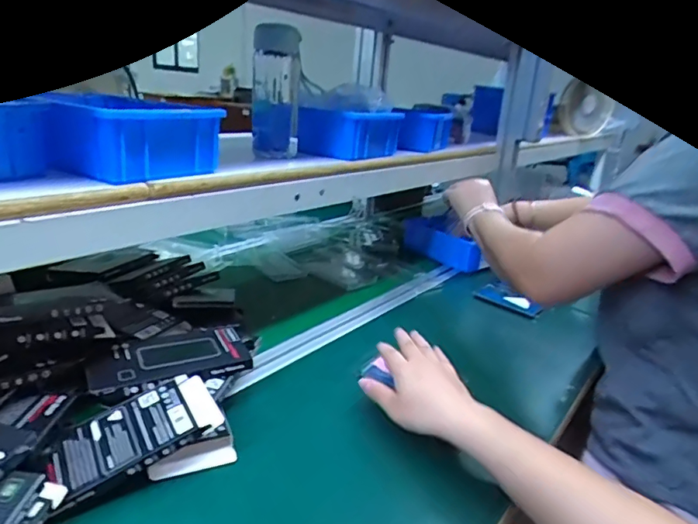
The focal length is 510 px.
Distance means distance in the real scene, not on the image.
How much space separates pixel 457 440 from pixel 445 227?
0.60 metres

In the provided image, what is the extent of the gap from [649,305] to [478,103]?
0.81 m

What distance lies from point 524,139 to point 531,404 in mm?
602

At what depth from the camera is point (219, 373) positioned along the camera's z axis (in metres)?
0.52

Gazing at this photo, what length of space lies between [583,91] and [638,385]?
1.47m

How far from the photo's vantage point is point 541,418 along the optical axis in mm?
701

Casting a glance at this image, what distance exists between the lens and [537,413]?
71.6cm

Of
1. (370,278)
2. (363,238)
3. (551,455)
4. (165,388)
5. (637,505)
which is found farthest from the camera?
(363,238)

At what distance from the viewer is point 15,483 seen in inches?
14.07

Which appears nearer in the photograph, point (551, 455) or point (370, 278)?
point (551, 455)

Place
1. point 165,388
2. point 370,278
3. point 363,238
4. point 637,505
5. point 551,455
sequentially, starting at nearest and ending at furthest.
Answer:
1. point 637,505
2. point 551,455
3. point 165,388
4. point 370,278
5. point 363,238

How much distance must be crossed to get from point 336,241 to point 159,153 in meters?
0.62

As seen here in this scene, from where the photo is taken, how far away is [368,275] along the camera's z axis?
36.52 inches

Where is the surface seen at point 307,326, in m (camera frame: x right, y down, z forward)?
(-0.076, 0.118, 0.930)

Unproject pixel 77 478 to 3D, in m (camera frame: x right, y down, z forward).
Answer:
(-0.214, 0.171, 0.402)

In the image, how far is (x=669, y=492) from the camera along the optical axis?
1.989ft

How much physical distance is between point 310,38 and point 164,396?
112.6 cm

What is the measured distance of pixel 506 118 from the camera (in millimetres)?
1093

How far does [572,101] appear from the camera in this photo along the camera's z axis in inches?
69.56

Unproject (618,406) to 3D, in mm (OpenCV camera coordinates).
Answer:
(342, 184, 647)

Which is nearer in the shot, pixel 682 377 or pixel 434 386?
pixel 434 386

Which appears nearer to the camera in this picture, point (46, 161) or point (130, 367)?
point (46, 161)

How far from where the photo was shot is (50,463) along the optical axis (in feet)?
1.36
